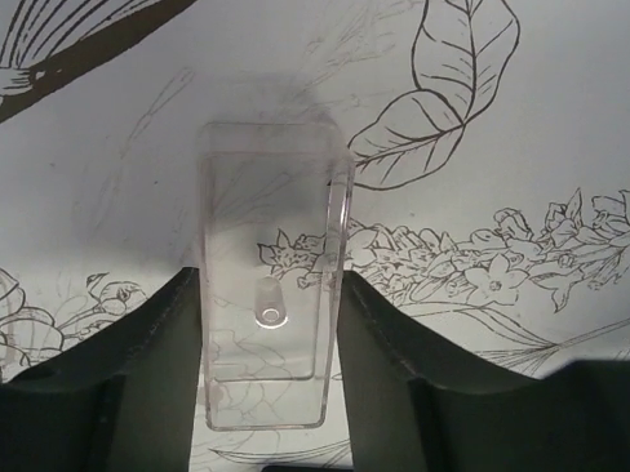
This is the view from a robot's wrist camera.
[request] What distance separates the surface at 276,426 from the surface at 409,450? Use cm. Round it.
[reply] Approx. 13 cm
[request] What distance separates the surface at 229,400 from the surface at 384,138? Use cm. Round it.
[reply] Approx. 11 cm
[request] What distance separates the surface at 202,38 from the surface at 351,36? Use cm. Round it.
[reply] Approx. 4 cm
